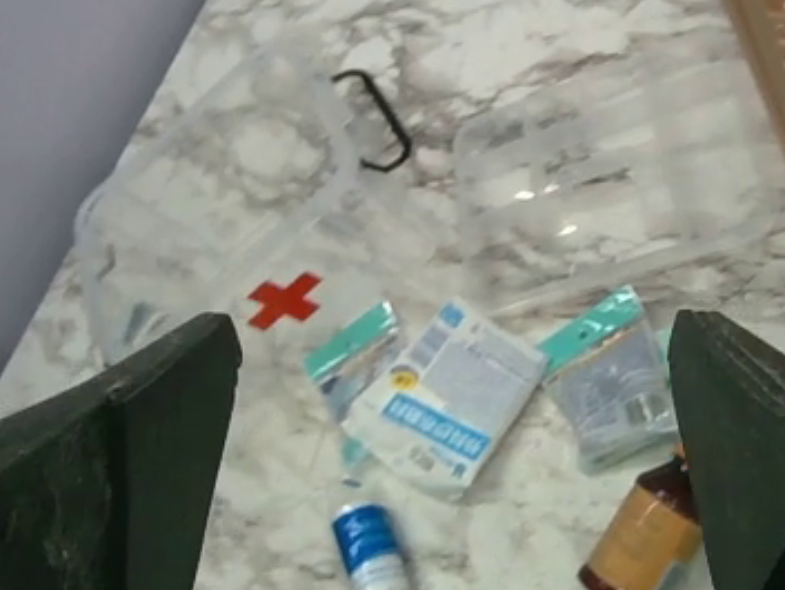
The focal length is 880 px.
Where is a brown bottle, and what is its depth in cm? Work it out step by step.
Location: (643, 535)
Opposite edges: (616, 510), (692, 556)
Apparent size = sqrt((692 - 616)^2 + (556 - 510)^2) = 89 px
Physical size ≈ 4.3 cm
Depth = focal length * physical size / apparent size = 880 * 4.3 / 89 = 42.5 cm
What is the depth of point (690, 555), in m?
0.440
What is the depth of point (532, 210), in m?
0.609
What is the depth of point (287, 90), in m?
0.793
